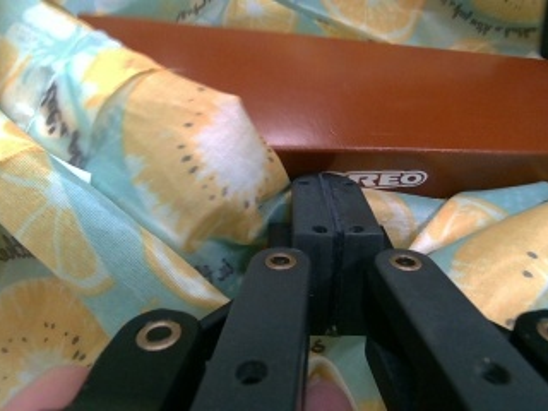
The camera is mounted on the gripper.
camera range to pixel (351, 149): 3.6 inches
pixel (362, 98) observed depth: 4.0 inches
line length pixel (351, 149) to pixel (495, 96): 3.0 inches
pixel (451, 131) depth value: 4.3 inches
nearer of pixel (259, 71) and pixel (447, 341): pixel (447, 341)
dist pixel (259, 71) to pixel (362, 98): 1.1 inches
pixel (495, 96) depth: 5.1 inches
